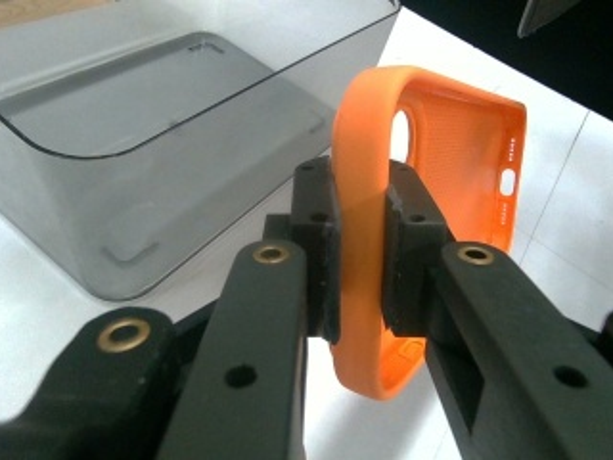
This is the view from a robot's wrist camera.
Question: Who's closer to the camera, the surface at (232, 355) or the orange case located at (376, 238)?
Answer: The surface at (232, 355).

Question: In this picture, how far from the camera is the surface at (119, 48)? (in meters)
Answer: That's 0.322 m.

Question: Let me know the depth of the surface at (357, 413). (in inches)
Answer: That's 7.7 in.

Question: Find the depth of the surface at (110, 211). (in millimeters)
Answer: About 149 mm from the camera.

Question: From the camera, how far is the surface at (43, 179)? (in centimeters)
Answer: Roughly 13.3 cm from the viewpoint.

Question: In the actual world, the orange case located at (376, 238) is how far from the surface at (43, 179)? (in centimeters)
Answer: Straight line: 11.2 cm.

